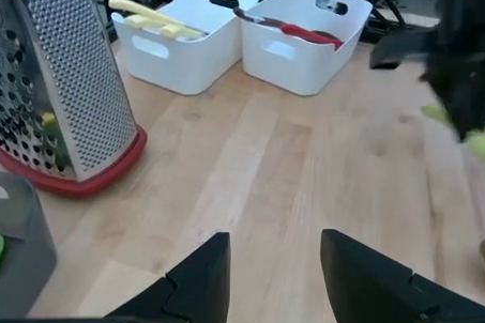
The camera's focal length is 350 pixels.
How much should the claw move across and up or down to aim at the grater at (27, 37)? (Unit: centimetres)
15.7 centimeters to the left, 6.8 centimeters up.
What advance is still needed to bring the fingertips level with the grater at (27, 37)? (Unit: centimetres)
15.8 centimeters.
